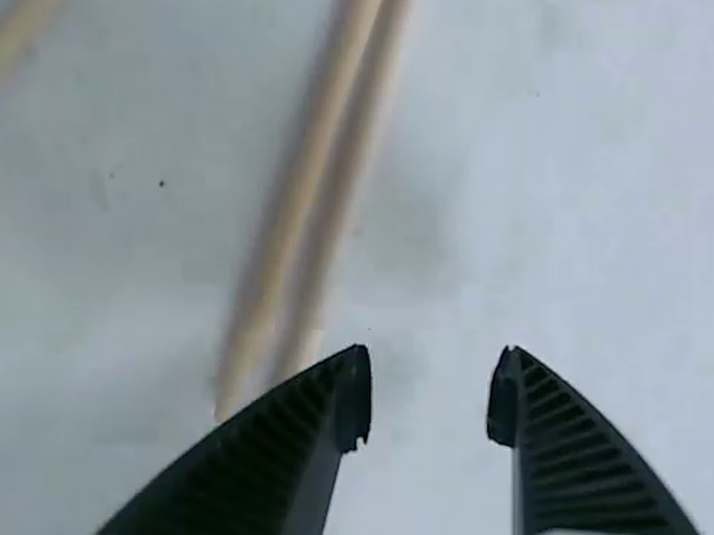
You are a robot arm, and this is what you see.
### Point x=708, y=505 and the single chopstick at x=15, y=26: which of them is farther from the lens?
Point x=708, y=505 is deeper.

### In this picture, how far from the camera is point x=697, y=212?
Roughly 15.8cm.

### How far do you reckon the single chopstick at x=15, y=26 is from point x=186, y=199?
It comes to 4.6cm.

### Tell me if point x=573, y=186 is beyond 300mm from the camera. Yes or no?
no

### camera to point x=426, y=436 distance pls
Estimated at 16.3cm.

